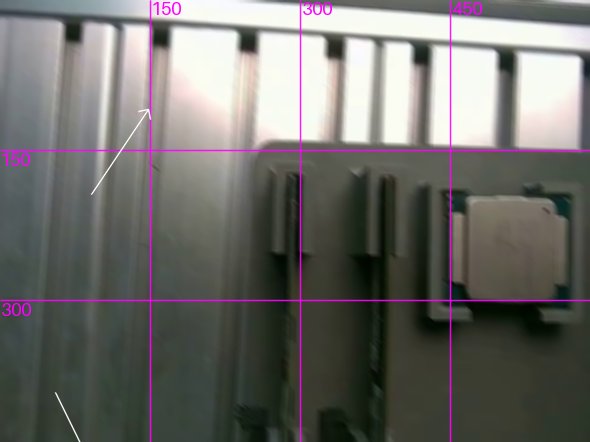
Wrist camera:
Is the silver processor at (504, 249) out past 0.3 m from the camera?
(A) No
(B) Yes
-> (A) No
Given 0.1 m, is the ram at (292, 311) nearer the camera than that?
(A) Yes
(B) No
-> (B) No
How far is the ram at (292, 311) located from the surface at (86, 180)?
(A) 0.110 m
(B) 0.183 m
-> (A) 0.110 m
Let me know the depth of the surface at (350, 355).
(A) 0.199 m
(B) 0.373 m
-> (A) 0.199 m
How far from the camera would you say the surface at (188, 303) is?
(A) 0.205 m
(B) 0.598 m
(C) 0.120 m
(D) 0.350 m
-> (A) 0.205 m
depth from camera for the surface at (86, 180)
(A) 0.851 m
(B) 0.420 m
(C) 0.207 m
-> (C) 0.207 m
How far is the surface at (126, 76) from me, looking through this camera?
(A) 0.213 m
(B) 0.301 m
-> (A) 0.213 m
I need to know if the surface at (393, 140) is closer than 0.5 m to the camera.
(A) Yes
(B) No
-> (A) Yes
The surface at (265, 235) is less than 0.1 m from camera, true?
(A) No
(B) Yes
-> (A) No
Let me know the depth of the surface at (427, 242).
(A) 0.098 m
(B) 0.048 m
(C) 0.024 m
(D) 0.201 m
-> (D) 0.201 m
